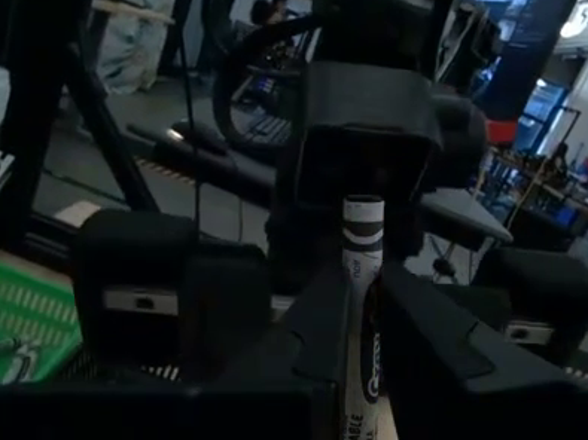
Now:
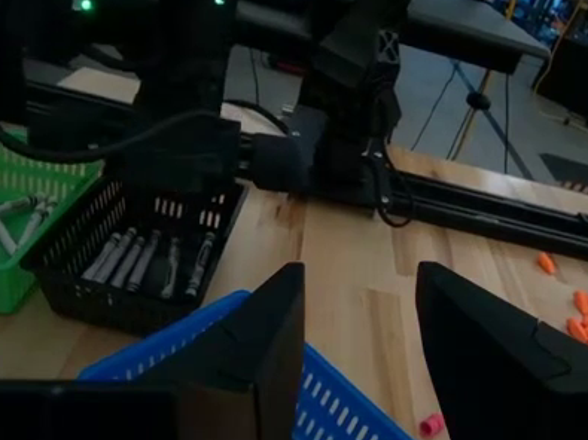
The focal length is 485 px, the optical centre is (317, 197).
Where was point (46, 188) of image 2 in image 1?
[31, 329]
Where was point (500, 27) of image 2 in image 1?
[471, 210]
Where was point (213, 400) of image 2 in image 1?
on the gripper
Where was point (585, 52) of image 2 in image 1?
[539, 223]
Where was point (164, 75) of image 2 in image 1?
moved
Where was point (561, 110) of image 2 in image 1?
hidden
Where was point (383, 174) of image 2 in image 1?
hidden
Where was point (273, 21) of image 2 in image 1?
[265, 176]
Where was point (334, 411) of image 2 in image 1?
out of view
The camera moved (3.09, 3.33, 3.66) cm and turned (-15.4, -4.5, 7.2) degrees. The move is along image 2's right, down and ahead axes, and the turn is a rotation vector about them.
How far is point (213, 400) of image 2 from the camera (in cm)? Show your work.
Same point in image 1: it moves with the camera, so can't triangulate
Depth by eye ≈ 4.5 cm
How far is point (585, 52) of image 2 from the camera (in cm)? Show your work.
Same point in image 1: (539, 223)
Lens distortion: small
With the camera's turn undone = (539, 223) rotated by (15.4, 4.5, -7.2) degrees = (588, 56)
Shift in y = 56 - 52 = 4 px, too small to triangulate
Depth by eye ≈ 378.7 cm
